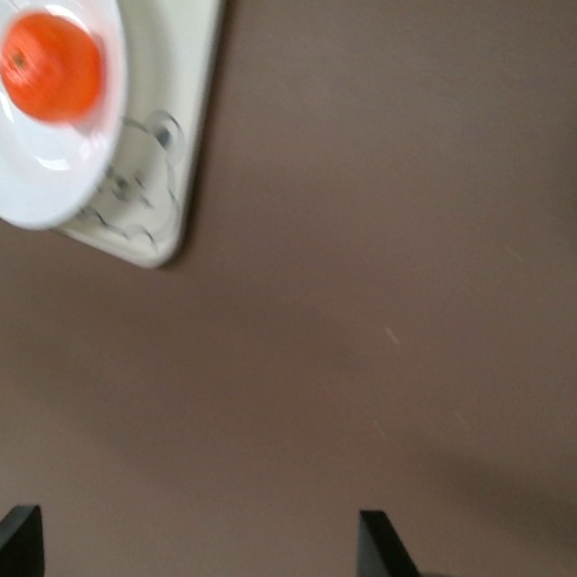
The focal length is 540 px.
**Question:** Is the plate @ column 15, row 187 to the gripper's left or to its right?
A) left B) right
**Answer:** A)

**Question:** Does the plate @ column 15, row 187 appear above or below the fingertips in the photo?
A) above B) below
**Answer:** A)

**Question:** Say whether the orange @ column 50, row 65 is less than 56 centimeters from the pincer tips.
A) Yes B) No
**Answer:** A)

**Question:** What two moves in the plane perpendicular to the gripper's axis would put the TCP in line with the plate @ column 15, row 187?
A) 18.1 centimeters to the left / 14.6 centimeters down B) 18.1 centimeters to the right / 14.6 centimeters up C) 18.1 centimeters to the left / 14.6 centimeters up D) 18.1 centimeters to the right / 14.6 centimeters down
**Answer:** C)

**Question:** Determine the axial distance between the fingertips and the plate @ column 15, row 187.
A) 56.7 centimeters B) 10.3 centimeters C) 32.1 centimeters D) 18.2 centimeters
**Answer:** C)

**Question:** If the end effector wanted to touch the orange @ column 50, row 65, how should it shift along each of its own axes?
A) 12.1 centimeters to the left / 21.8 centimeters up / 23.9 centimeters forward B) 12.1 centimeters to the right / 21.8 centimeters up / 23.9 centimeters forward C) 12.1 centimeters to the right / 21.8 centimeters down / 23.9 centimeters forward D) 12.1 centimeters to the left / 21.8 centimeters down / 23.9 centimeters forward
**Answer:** A)

